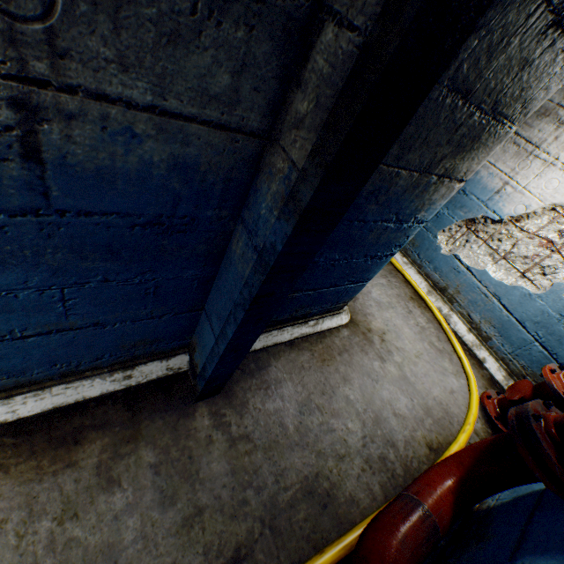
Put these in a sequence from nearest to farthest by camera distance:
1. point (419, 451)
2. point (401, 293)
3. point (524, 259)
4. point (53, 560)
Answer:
point (53, 560) → point (419, 451) → point (524, 259) → point (401, 293)

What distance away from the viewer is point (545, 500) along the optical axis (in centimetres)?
165

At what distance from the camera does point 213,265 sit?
1.30m

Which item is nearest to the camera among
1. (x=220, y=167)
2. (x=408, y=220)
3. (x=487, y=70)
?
(x=220, y=167)

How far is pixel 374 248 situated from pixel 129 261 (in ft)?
5.00

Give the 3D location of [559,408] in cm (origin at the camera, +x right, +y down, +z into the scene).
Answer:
(239, 109, 244)

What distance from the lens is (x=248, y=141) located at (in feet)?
2.92

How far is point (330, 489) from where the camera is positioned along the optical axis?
1.82m

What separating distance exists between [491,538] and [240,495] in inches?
56.6

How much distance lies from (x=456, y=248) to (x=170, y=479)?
12.4 ft

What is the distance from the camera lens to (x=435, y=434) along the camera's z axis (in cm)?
245

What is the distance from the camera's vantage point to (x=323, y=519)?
1697 mm

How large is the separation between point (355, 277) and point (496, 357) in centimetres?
244

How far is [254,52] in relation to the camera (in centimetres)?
71

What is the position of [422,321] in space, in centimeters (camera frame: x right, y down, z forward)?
(174, 49, 350)

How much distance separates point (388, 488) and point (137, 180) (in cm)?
240

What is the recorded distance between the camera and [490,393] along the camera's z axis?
2967 mm

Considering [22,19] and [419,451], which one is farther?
[419,451]

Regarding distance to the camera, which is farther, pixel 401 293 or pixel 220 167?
pixel 401 293

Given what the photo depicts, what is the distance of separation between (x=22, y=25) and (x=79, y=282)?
0.75m

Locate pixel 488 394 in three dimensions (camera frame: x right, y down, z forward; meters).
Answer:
(2.16, 1.17, 2.95)

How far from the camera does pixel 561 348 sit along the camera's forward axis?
9.46 ft

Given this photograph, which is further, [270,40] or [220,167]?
[220,167]
